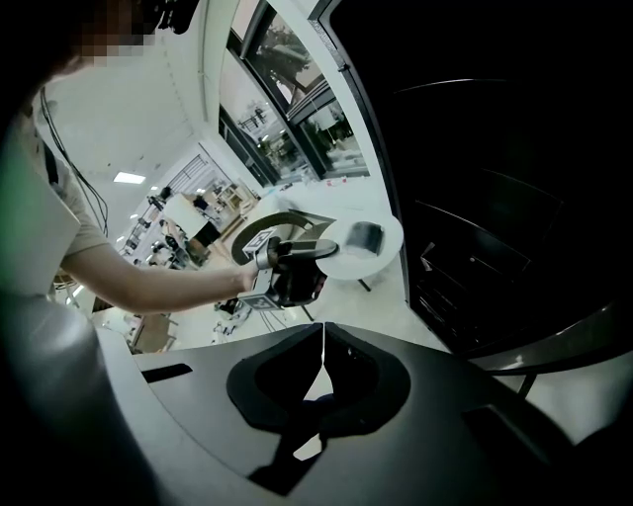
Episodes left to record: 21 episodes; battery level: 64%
Find the distance between point (x=256, y=119) and the camera.
Answer:
Looking through the camera, point (x=256, y=119) is about 1.41 metres away.
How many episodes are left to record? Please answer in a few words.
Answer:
21 episodes
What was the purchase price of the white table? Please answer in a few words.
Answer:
The photo cannot show that.
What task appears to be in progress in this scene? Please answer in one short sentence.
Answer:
A person appears to be operating a hand-held gripper device.
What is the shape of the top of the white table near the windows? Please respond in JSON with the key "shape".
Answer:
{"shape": "round"}
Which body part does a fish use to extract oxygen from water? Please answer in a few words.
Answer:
Its gills
What's the depth to the spot at pixel (x=368, y=260)?
Answer:
From the lens, the spot at pixel (x=368, y=260) is about 0.21 metres away.
In this picture, how far from the camera is point (x=313, y=178)?
Answer:
Point (x=313, y=178) has a depth from the camera of 1.56 metres.
